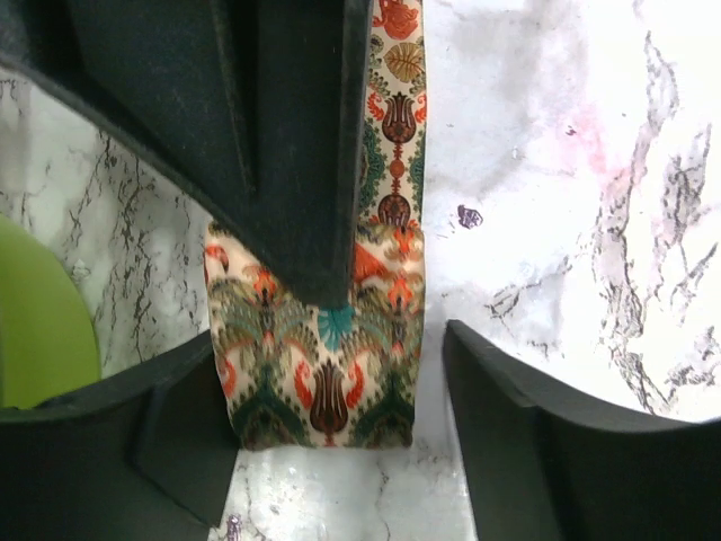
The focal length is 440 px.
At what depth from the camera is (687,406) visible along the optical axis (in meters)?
0.157

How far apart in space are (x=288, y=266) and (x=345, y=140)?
1.36 inches

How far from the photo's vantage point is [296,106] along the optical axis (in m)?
0.086

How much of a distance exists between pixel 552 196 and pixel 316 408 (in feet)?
0.367

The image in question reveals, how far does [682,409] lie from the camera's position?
0.514ft

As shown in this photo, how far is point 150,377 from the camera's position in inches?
3.71

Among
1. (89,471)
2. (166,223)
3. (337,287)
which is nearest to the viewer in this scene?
(89,471)

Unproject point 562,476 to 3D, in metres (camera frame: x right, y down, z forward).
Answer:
(0.030, 0.030, 0.065)

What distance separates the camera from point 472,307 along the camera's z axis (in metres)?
0.157

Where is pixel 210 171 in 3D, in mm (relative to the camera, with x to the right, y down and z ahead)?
(-33, -23, 95)

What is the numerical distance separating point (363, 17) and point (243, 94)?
0.090ft

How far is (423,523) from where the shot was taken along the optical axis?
0.153 metres

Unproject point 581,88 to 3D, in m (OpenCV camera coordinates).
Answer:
(0.080, -0.069, 0.161)

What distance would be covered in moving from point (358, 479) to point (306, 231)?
97mm

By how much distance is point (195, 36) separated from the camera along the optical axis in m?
0.079

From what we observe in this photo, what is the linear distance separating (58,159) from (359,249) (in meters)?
0.122

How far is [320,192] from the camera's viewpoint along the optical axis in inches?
3.78

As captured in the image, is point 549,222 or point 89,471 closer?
point 89,471

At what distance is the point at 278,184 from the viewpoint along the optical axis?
0.096 meters

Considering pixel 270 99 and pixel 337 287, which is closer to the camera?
pixel 270 99

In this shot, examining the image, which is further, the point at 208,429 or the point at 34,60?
the point at 208,429

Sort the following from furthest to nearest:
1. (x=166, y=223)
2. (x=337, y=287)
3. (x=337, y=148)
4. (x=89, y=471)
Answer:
1. (x=166, y=223)
2. (x=337, y=287)
3. (x=337, y=148)
4. (x=89, y=471)

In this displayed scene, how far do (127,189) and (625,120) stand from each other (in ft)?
0.600
